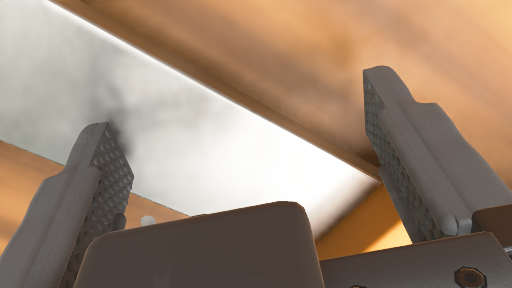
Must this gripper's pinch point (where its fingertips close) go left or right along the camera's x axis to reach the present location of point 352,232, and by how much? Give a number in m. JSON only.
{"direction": "right", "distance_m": 0.051}

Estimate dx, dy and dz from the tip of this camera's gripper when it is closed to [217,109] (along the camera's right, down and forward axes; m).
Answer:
(-0.009, -0.007, 0.004)

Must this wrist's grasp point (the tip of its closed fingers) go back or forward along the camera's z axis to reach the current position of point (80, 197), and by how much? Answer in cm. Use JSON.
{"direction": "back", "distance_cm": 3.9}

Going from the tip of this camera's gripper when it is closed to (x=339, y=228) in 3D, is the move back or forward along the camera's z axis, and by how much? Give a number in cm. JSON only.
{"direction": "forward", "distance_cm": 4.3}

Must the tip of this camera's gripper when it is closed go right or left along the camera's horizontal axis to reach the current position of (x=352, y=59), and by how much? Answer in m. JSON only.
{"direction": "right", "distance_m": 0.045}

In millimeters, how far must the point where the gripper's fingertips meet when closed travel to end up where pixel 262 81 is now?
24

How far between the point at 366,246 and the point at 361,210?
0.02 m

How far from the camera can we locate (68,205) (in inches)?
4.58

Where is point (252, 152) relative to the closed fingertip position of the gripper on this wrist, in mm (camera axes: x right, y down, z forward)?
(4, 11, 18)

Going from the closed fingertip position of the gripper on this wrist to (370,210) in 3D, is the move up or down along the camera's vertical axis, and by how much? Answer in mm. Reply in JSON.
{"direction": "down", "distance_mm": 37}

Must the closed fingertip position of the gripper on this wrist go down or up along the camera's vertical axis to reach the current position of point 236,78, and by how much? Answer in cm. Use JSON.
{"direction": "up", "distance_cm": 2.0}

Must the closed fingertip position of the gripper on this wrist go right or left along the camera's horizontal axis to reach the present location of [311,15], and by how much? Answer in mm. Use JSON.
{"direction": "right", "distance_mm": 27}

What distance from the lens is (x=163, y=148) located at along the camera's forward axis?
17.1 cm

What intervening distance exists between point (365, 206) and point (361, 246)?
0.063 feet

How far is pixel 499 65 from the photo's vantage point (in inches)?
6.83

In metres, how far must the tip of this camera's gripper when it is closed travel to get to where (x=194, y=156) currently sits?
0.03

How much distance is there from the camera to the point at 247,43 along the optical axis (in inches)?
6.32

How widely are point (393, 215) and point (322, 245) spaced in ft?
0.15

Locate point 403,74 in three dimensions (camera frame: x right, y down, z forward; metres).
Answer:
(0.062, -0.029, 0.173)

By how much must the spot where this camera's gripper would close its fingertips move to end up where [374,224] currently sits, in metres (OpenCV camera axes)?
(0.058, 0.042, 0.024)
